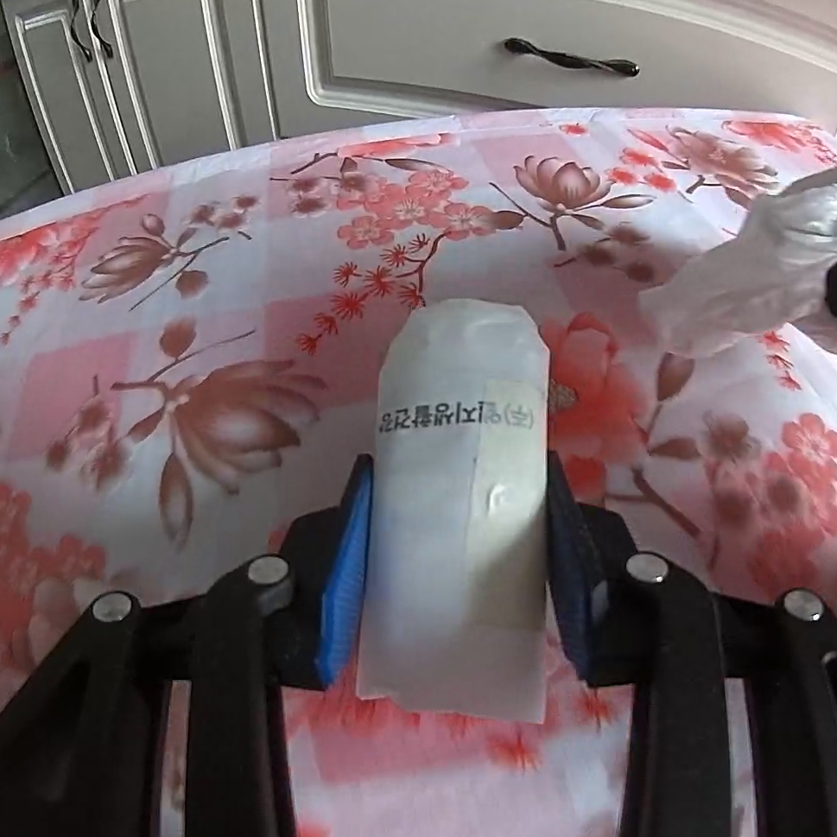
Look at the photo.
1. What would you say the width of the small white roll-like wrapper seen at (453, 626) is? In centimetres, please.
The real-world width of the small white roll-like wrapper seen at (453, 626) is close to 3.4 cm.
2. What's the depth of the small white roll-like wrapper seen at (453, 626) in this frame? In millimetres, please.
The small white roll-like wrapper seen at (453, 626) appears at a camera distance of 88 mm.
